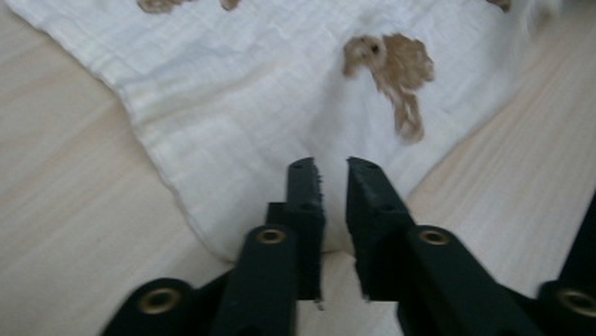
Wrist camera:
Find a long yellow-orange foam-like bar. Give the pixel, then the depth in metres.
This photo doesn't show any long yellow-orange foam-like bar.

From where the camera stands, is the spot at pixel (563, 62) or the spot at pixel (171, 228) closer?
It's the spot at pixel (171, 228).

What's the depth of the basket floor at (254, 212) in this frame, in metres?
I'd need a view that shows the basket floor, and this one doesn't.

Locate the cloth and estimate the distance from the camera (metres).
(285, 83), 0.189 meters

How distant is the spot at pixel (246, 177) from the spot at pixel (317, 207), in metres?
Straight line: 0.087 meters.

